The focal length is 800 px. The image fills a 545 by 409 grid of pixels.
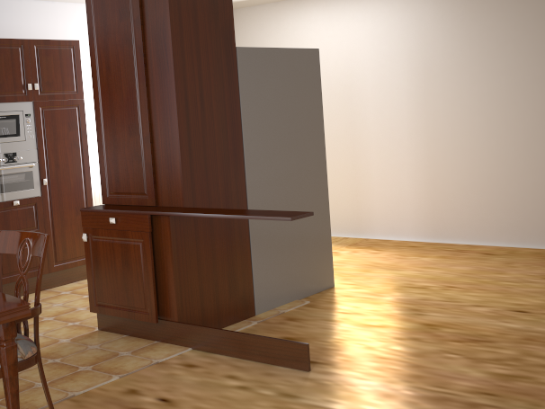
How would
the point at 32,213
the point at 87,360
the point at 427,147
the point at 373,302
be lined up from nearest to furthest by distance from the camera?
1. the point at 87,360
2. the point at 373,302
3. the point at 32,213
4. the point at 427,147

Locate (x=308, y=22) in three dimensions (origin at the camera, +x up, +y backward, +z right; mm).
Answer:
(1852, -8015, 362)

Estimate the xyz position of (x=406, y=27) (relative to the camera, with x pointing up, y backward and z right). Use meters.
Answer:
(1.65, -7.33, 1.25)

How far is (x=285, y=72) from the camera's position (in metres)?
5.43

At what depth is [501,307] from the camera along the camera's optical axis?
506cm

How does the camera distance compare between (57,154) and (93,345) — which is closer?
(93,345)

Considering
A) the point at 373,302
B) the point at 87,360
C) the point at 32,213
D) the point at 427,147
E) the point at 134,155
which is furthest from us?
the point at 427,147

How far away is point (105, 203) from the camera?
16.8 feet

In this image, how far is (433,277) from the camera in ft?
19.8

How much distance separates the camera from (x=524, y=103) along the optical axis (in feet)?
22.1

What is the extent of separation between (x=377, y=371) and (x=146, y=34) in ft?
7.71

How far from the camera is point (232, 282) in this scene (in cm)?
506

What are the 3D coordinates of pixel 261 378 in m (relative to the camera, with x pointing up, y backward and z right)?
(-0.88, -4.06, -0.06)

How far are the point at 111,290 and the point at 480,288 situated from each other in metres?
2.52

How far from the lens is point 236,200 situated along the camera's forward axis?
507 cm

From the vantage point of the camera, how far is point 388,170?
7678mm

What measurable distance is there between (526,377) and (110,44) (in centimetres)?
305

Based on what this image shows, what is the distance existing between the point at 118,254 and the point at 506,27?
394 centimetres

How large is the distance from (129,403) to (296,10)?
5.24 m

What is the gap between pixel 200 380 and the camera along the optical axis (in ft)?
13.4

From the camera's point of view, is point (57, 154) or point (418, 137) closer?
point (57, 154)

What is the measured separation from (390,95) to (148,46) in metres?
3.39

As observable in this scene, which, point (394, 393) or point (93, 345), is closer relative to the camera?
point (394, 393)
